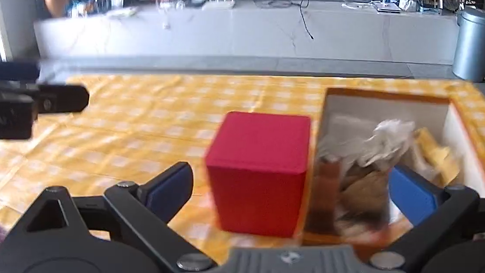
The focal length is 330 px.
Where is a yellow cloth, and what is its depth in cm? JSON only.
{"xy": [140, 125], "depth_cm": 62.0}
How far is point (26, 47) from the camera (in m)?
2.16
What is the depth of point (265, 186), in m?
0.36
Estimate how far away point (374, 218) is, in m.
0.35
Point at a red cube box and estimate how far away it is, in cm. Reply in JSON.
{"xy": [257, 156], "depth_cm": 36.3}
